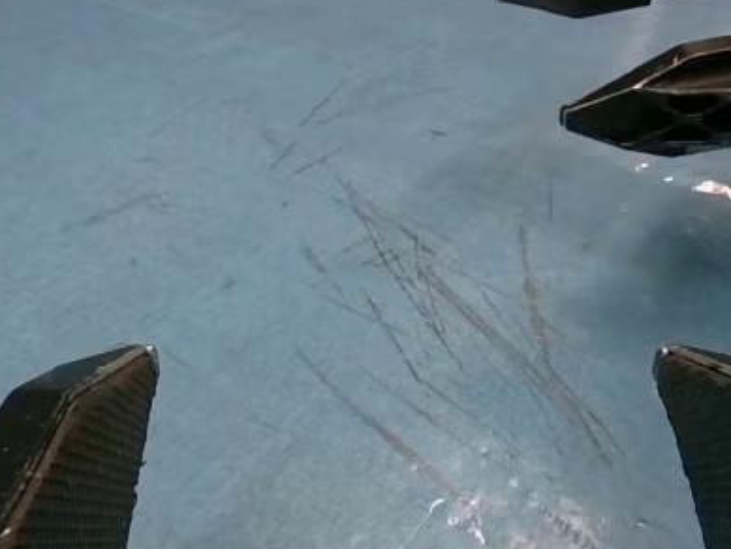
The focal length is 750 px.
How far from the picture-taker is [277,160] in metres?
0.26

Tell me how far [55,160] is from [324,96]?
108 mm

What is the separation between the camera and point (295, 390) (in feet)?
0.57

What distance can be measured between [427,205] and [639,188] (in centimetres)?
7.8

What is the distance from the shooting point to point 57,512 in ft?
0.23

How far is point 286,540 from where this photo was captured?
14.1cm

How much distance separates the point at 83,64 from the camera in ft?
1.04

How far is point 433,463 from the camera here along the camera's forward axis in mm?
160

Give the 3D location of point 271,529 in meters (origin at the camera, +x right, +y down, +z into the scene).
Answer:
(-0.019, 0.051, 0.143)

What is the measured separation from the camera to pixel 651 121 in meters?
0.19

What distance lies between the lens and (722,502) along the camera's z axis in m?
0.09

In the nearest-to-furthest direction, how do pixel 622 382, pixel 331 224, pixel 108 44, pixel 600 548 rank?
pixel 600 548 < pixel 622 382 < pixel 331 224 < pixel 108 44

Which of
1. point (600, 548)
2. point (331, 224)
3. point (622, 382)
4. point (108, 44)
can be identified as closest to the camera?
point (600, 548)

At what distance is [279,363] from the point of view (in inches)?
7.06

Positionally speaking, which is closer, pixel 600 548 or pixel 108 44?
pixel 600 548

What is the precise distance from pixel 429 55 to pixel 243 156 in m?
0.13

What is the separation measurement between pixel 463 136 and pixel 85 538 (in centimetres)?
23.0

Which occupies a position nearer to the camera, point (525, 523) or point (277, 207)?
point (525, 523)

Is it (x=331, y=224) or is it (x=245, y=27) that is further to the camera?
(x=245, y=27)

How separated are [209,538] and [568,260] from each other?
0.13 m

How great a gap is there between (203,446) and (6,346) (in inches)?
2.39

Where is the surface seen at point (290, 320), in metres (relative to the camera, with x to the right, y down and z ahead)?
(-0.020, 0.013, 0.192)

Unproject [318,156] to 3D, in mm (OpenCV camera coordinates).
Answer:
(-17, -41, 261)
